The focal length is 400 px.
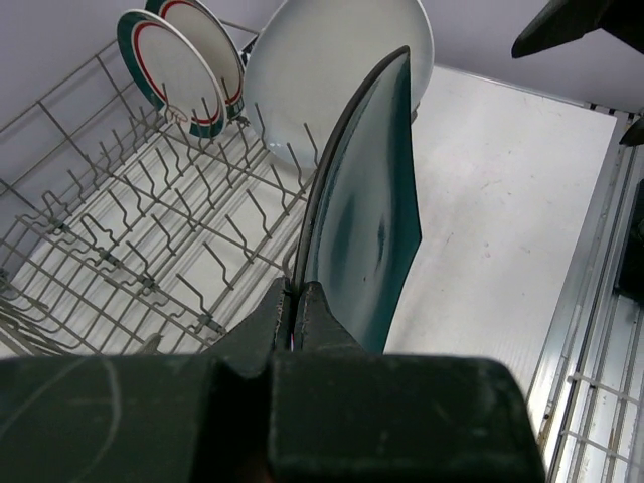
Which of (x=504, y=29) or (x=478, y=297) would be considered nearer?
(x=478, y=297)

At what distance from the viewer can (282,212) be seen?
593 mm

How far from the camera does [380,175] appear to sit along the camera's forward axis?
0.703ft

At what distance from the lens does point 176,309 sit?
526 millimetres

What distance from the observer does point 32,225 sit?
1.920 feet

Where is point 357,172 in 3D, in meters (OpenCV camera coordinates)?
(0.020, -0.034, 0.183)

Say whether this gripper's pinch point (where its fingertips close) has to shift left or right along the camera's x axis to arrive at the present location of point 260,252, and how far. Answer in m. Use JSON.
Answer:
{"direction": "left", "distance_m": 0.072}

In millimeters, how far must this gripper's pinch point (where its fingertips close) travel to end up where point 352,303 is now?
64

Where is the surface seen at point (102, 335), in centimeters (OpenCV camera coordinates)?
(-28.4, 12.1, 52.4)

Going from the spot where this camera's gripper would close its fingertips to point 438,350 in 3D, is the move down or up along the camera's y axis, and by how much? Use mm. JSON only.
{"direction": "down", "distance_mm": 113}

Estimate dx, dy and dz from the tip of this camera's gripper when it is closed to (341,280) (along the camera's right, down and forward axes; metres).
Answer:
(0.018, 0.000, 0.035)

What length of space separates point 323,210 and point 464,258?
44.4 cm

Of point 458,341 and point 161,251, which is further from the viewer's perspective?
point 161,251

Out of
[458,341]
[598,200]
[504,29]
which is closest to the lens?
[458,341]

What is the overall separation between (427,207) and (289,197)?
20.7 cm

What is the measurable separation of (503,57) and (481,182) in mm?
287

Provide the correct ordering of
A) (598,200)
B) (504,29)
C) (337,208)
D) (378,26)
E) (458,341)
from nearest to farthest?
(337,208) → (378,26) → (458,341) → (598,200) → (504,29)

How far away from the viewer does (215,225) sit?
0.593 metres

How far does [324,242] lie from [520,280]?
1.492ft

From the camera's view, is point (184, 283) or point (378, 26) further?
point (184, 283)

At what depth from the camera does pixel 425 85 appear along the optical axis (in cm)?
42.1

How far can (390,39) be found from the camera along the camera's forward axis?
0.422m

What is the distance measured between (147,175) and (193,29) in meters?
0.228

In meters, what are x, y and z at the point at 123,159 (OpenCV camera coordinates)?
(-0.320, -0.144, 0.657)

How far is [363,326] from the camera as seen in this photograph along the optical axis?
0.228 metres

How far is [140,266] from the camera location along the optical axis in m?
0.560

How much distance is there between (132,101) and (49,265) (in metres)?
0.294
